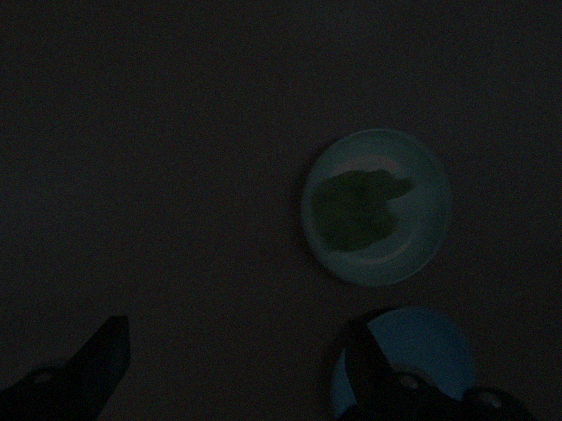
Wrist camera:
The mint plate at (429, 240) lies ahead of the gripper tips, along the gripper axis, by 0.32 m.
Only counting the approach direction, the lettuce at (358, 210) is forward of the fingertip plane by 0.31 m.
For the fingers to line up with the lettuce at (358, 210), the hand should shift 0.13 m to the right.
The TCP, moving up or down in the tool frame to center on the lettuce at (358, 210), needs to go 0.02 m up.
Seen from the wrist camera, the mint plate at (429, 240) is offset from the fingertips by 0.23 m to the right.
